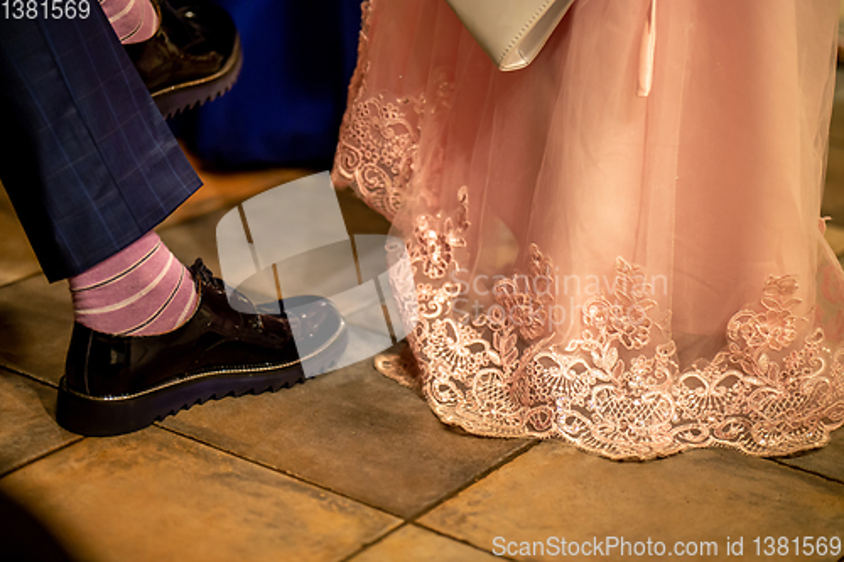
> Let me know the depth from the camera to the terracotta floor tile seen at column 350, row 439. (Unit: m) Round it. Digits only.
1.12
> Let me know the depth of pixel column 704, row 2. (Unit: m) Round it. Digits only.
1.08
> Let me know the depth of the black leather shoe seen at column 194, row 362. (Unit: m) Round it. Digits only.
1.15
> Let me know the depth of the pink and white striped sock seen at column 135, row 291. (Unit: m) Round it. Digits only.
1.09
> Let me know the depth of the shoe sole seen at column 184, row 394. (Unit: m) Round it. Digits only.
1.14
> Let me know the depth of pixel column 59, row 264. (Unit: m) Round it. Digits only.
1.03
